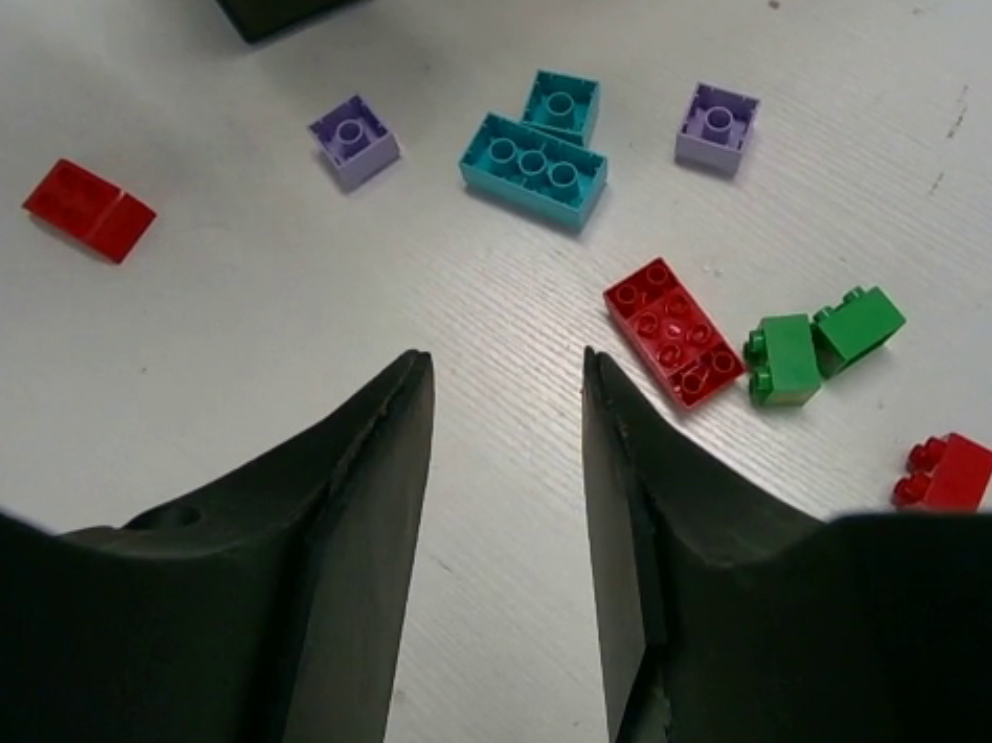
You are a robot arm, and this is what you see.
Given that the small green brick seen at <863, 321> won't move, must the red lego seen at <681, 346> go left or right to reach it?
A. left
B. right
B
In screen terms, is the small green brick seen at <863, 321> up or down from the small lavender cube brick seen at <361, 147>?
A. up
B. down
B
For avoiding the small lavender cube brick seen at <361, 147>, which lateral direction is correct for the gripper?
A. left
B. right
B
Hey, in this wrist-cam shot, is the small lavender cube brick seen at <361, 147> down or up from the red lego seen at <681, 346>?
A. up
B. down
A
